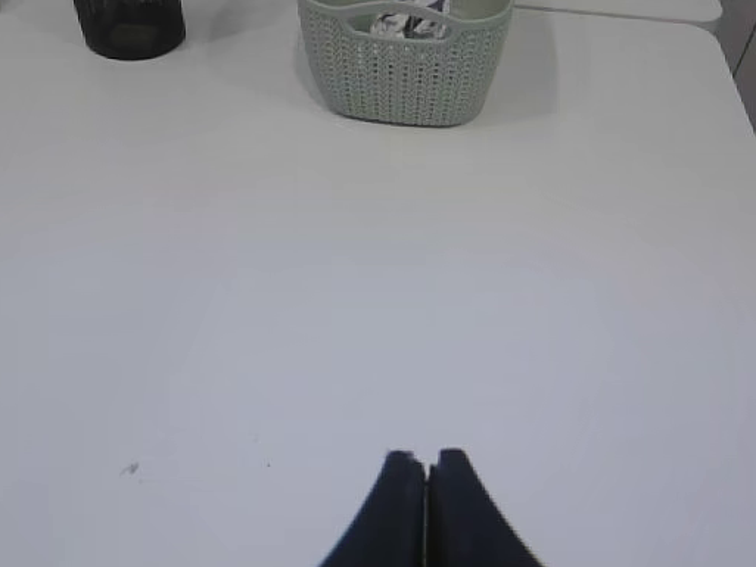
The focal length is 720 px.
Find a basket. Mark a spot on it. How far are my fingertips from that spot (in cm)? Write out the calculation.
Where the fingertips would meet: pixel (421, 473), depth ≈ 12.1 cm
Basket: pixel (404, 62), depth ≈ 49.7 cm
Ahead = object depth - fingertip depth = 49.7 - 12.1 = 37.6 cm
Right of the fingertips ≈ -1.5 cm
Down from the fingertips ≈ -20.3 cm
Straight-line distance = sqrt(ahead^2 + right^2 + down^2) = sqrt(37.6^2 + (-1.5)^2 + (-20.3)^2) = 42.8 cm
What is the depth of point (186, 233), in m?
0.460
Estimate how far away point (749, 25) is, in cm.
125.8
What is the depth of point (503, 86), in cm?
59.1
